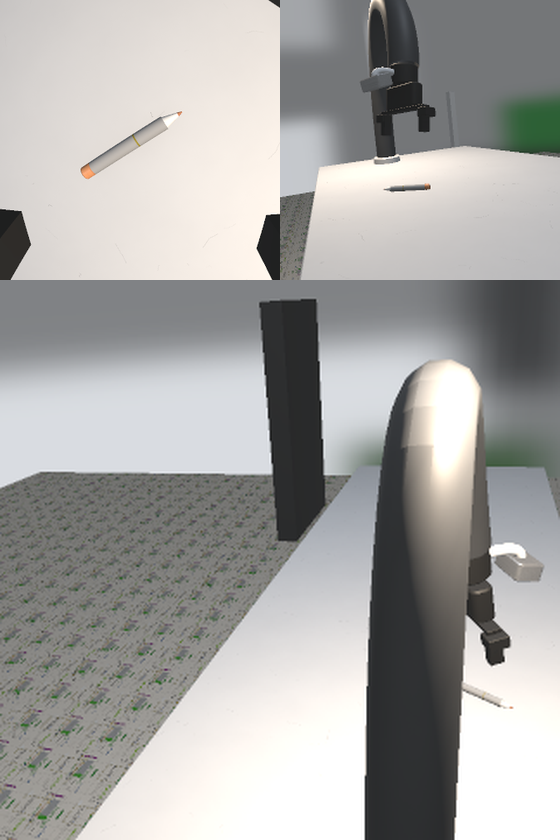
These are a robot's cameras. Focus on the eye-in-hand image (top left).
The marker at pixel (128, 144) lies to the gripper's left.
